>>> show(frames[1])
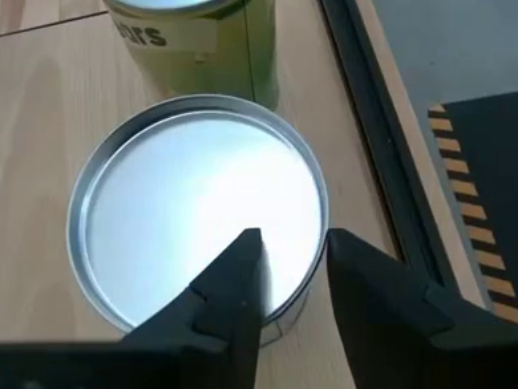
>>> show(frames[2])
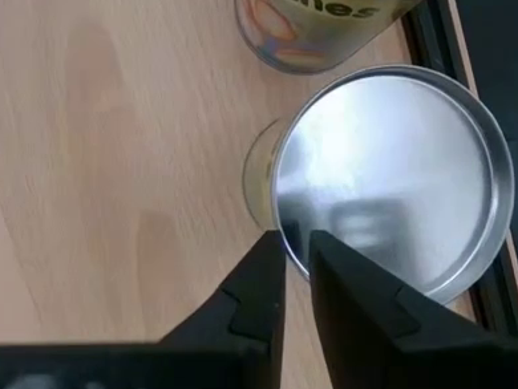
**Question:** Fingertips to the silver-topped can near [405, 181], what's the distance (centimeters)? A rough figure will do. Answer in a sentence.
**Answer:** The silver-topped can near [405, 181] is 5 centimeters away.

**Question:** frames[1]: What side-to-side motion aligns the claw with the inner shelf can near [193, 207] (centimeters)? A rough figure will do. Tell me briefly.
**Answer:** For the inner shelf can near [193, 207]: 3 centimeters left.

